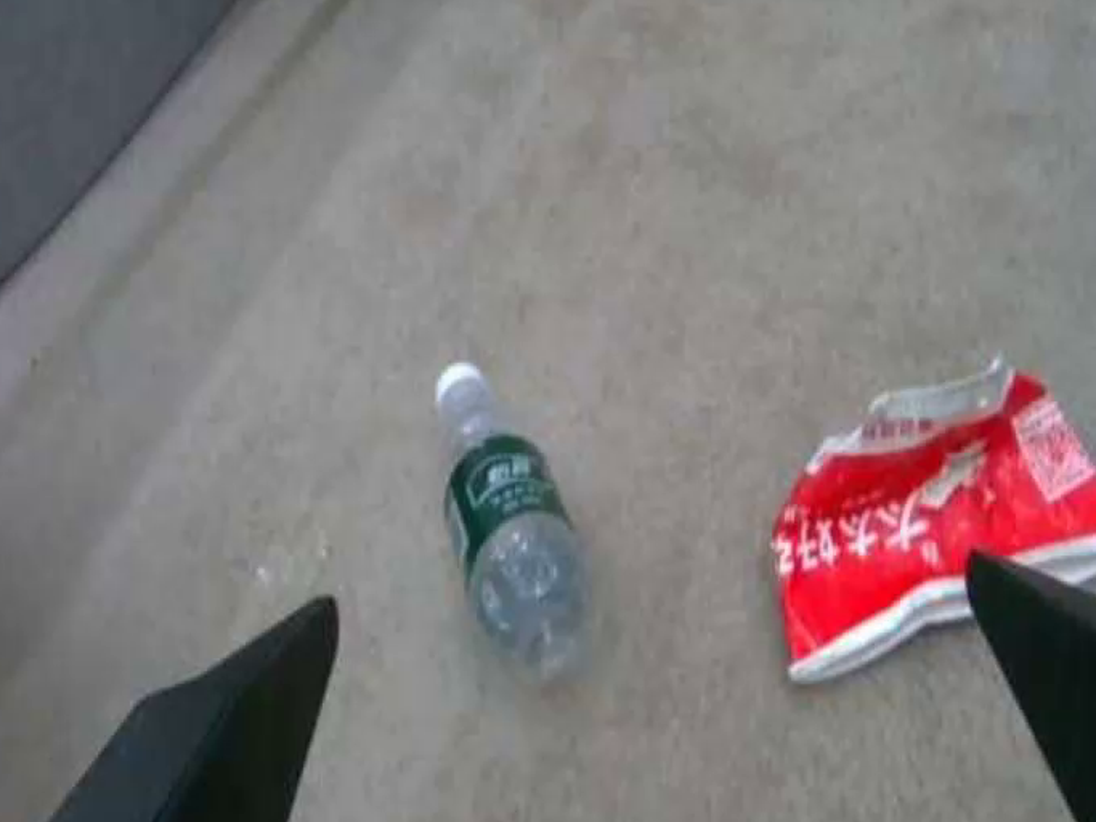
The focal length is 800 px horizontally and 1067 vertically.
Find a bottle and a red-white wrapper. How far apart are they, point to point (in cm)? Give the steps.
Bottle: at (514, 538), depth ≈ 35.9 cm
Red-white wrapper: at (958, 466), depth ≈ 37.5 cm
Difference in the image plane ≈ 21.0 cm
Depth difference = 37.5 - 35.9 = 1.6 cm
Total distance = √(difference in the image plane² + depth difference²) = √(21.0² + 1.6²) = 21.1 cm
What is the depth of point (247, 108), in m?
0.843
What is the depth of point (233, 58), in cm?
92.8
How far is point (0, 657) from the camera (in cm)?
49.2
